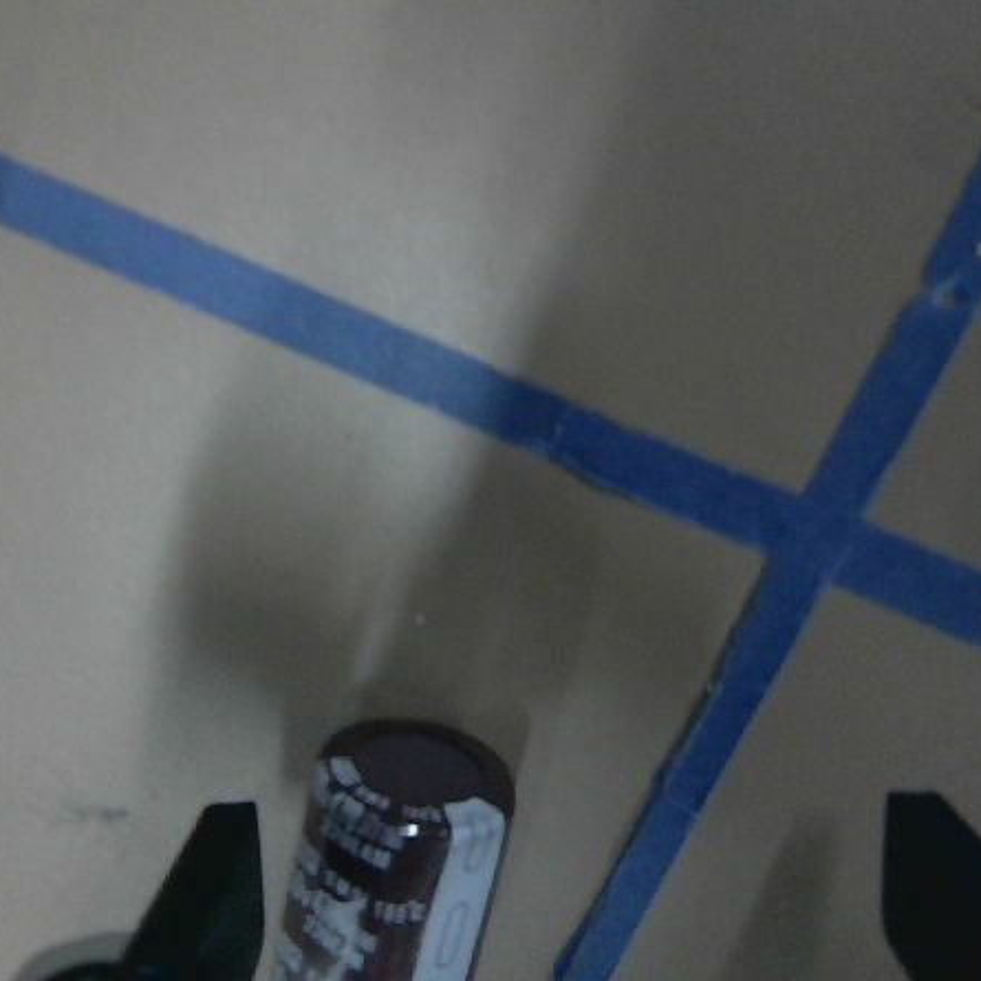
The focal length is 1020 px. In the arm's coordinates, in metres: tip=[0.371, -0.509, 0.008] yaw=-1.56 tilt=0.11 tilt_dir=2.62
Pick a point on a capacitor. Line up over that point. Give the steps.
Capacitor: at (406, 821)
Going straight down, the gripper lands at: (562, 785)
Gap right in the image ≈ -0.023 m
Gap up in the image ≈ 0.009 m (measured in the arm's xy plane; from this camera angle, the point appears below the landing spot)
Image right, in the arm's axes = (cos(yaw), sin(yaw)) = (cos(-1.56), sin(-1.56)) = (0.011, -1.000)
Image up, in the arm's axes = (-sin(yaw), cos(yaw)) = (1.000, 0.011)
Move = gap right · image right + gap up · image up = -0.023 · (0.011, -1.000) + 0.009 · (1.000, 0.011) = (0.009, 0.023) m
New position = tip + move = (0.371, -0.509) + (0.009, 0.023) = (0.380, -0.486) m
Distance to move = √(0.009² + 0.023²) = 0.025 m
Lined up to begin with (within 0.02 m)? 0.025 ≥ 0.02, so no
